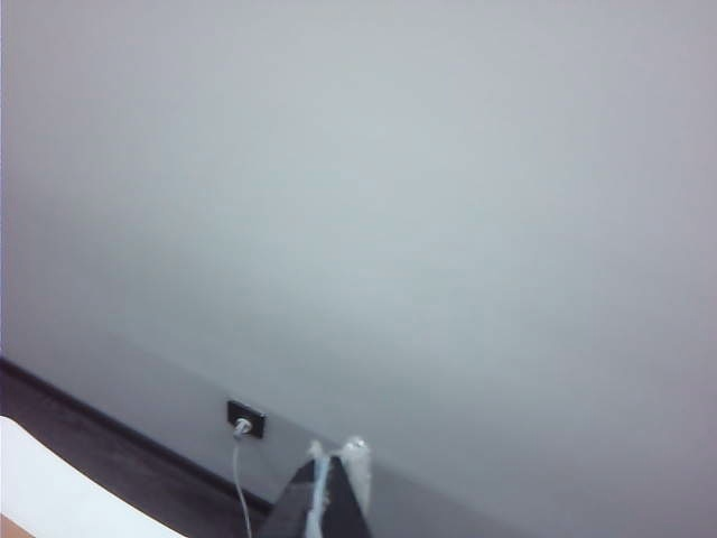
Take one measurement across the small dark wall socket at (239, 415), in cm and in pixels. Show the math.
True size ≈ 8.7 cm
Endpoints: (227, 409), (263, 427)
Size in the image = √((263 − 227)² + (427 − 409)²) = 40 px
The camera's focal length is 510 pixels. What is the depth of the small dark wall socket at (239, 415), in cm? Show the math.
Distance from the camera = focal length × true size / size in the image = 510 × 8.7 / 40 = 110.9 cm
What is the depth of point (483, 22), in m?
0.536
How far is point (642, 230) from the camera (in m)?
0.573
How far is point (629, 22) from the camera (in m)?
0.490
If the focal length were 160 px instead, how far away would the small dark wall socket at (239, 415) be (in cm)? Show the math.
Distance from the camera = focal length × true size / size in the image = 160 × 8.7 / 40 = 34.8 cm
